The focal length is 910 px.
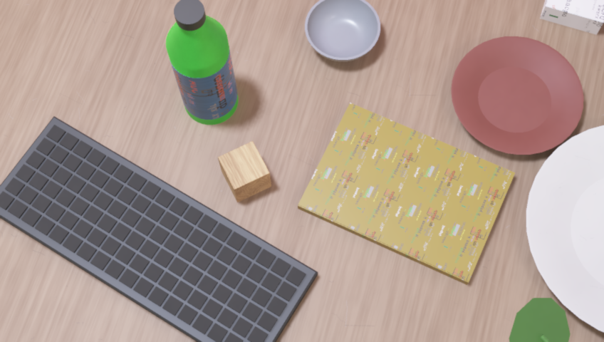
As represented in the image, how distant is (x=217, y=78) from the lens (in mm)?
960

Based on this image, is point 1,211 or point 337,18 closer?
point 1,211

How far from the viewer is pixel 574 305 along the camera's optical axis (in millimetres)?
951

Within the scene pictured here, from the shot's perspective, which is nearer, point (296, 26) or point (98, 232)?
point (98, 232)

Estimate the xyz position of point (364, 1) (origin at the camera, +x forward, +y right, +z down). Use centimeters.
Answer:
(108.0, 7.4, -20.2)

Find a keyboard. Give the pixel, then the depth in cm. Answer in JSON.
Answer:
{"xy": [151, 240], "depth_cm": 99.2}

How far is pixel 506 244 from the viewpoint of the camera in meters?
0.999

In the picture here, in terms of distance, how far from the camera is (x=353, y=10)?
1.094 meters

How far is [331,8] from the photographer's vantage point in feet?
3.588

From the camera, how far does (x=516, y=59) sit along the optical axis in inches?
42.25

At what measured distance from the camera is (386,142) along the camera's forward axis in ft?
3.387

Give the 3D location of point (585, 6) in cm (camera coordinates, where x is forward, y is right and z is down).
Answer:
(107.3, 33.6, -19.4)

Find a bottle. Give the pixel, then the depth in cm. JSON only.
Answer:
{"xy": [201, 64], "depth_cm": 92.4}

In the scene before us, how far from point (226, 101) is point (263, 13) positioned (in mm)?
151

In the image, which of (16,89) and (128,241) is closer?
(128,241)

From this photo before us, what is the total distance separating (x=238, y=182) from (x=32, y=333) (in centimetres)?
27.3

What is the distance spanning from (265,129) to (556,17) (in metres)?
0.375

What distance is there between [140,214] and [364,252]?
0.823 ft

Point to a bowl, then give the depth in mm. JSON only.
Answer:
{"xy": [342, 28], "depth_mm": 1096}

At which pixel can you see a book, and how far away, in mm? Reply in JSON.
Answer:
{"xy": [407, 192], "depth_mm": 1010}

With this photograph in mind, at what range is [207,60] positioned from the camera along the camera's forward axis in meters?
0.923
